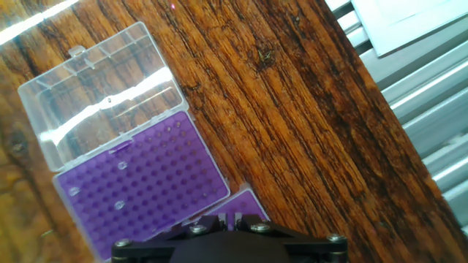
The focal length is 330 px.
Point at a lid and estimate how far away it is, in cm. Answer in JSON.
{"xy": [111, 90], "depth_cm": 31.4}
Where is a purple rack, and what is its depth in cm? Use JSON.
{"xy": [140, 187], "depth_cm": 27.1}
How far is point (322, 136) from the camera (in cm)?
31.4
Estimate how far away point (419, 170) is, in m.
0.314
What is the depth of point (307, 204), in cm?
31.5
